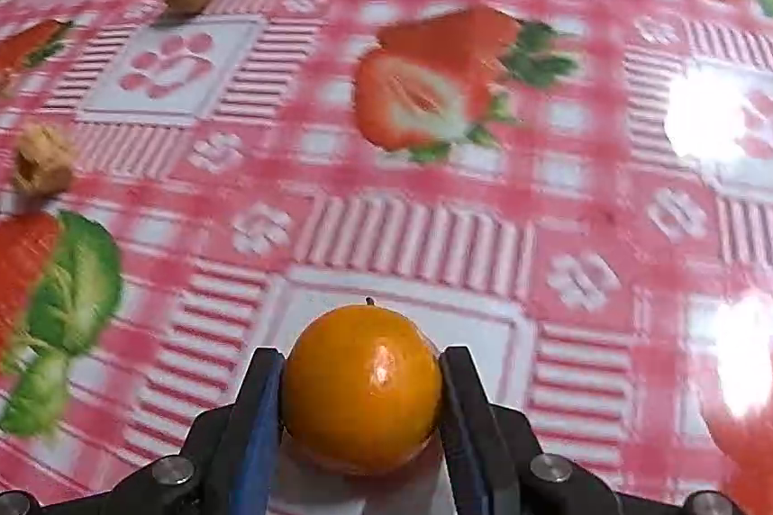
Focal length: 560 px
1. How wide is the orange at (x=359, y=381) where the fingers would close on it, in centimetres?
3.2 centimetres
